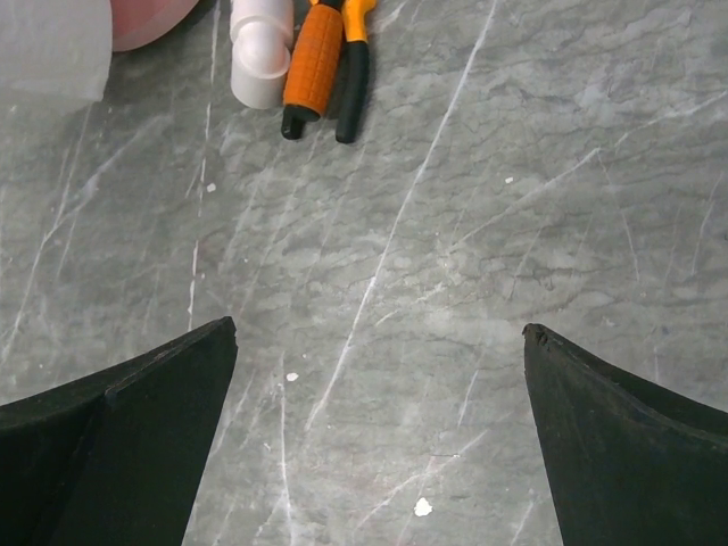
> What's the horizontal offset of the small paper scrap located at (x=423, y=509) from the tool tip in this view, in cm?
Right: 2.1 centimeters.
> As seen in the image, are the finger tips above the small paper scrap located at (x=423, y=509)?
Yes.
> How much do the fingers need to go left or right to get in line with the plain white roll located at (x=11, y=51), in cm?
Left: 20.9 centimeters.
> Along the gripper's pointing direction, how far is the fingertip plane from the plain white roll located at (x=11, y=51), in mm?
About 186 millimeters.
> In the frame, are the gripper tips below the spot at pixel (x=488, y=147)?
Yes.
